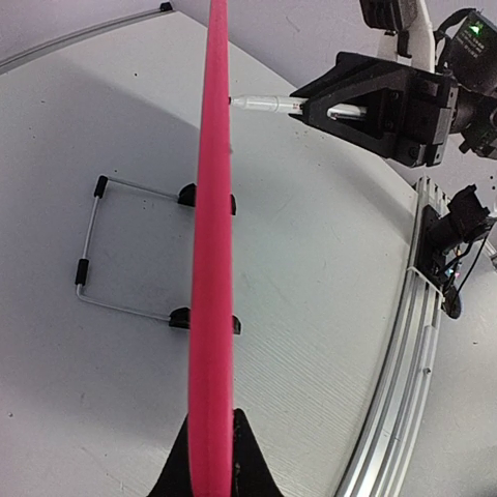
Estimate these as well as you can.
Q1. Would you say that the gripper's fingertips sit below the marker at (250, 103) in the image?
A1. Yes.

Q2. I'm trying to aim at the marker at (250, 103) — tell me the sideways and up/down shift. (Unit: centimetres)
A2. Go 1.6 centimeters right and 7.8 centimeters up.

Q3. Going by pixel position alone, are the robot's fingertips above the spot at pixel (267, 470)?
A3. Yes.

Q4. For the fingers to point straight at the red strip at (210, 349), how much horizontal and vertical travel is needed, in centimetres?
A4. 0.1 centimeters left and 5.2 centimeters up to line up with the red strip at (210, 349).

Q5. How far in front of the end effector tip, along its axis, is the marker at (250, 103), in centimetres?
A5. Approx. 13.1 centimeters.

